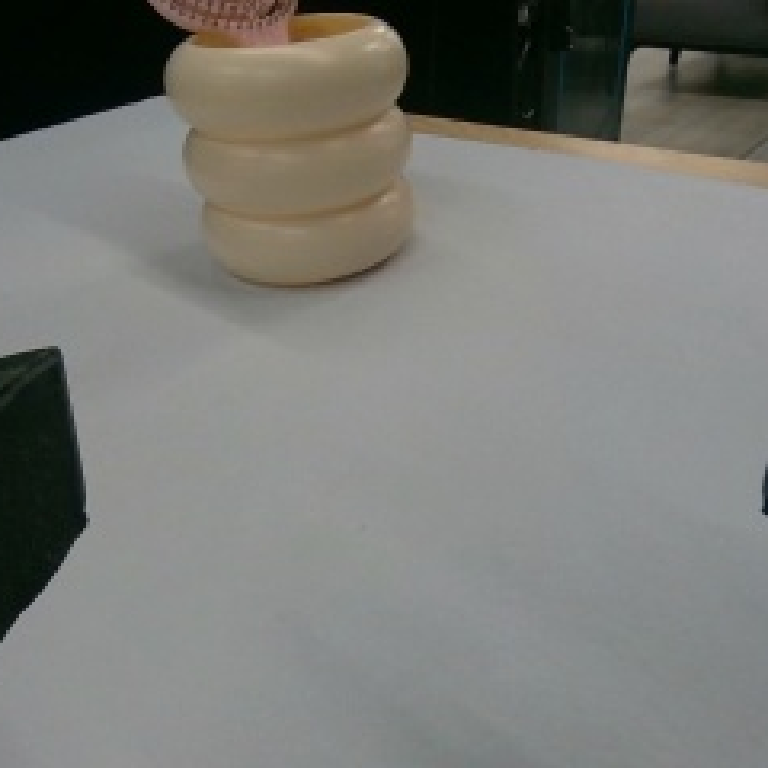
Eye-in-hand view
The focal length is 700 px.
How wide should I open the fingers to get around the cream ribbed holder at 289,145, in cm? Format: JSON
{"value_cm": 9.6}

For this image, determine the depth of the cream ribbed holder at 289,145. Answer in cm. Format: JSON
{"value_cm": 27.8}

